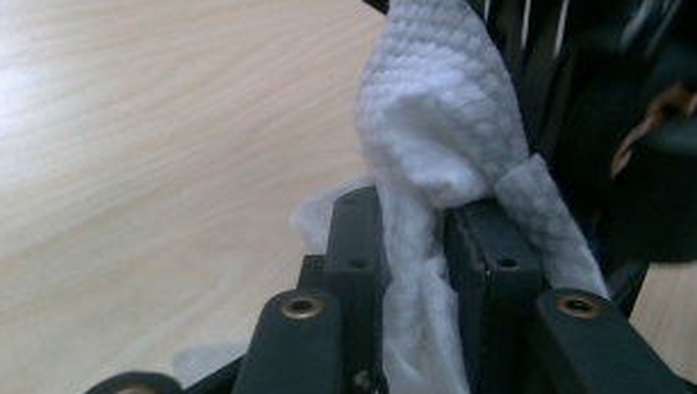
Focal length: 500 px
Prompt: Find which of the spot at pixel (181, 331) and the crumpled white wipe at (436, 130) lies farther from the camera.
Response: The spot at pixel (181, 331).

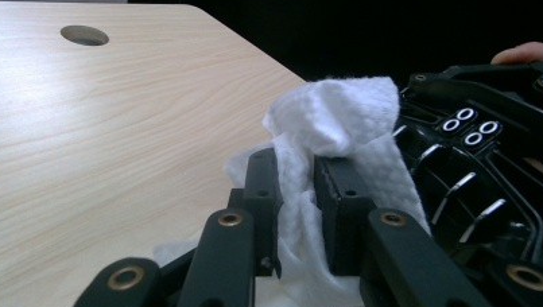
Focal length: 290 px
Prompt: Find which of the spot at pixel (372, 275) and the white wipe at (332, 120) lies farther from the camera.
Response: The white wipe at (332, 120).

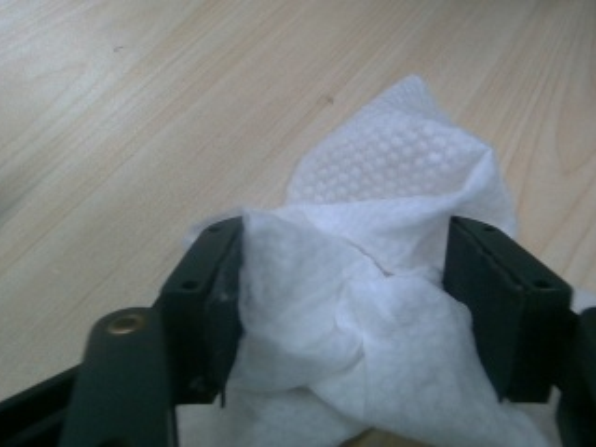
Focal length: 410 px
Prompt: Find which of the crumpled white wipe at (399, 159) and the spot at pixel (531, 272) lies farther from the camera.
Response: The crumpled white wipe at (399, 159).

